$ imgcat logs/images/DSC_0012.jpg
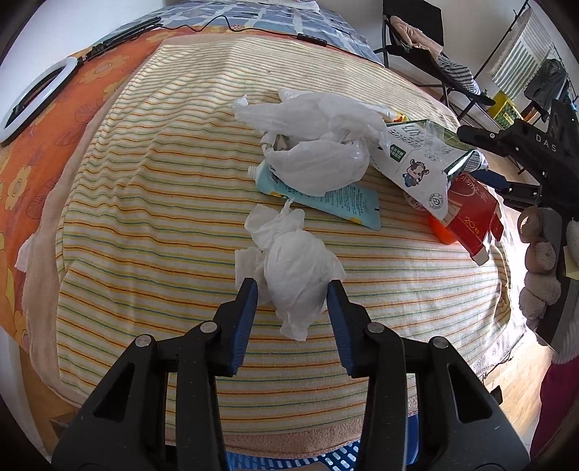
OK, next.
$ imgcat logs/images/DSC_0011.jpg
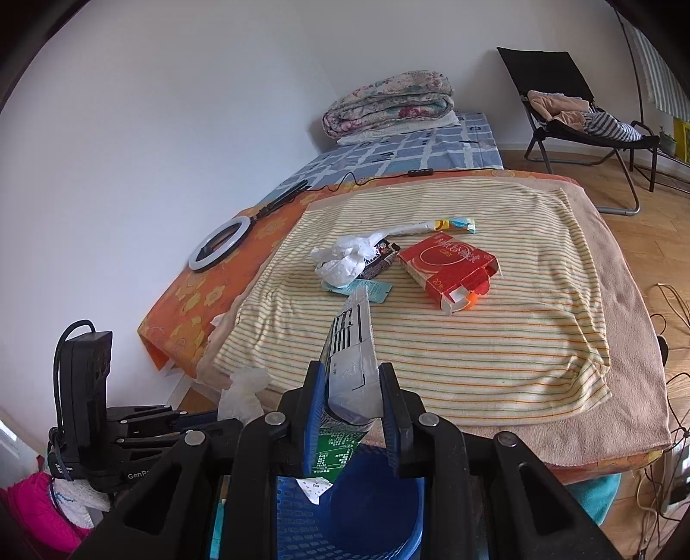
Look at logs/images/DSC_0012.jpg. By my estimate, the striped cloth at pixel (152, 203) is 13.3 cm from the camera.
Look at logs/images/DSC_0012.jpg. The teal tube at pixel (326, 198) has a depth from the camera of 15.8 cm.
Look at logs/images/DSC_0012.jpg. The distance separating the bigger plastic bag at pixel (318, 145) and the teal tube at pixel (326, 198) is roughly 4.6 cm.
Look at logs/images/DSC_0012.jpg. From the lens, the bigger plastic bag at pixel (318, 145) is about 12.0 cm away.
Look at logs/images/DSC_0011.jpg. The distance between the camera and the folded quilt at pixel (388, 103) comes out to 109.6 cm.
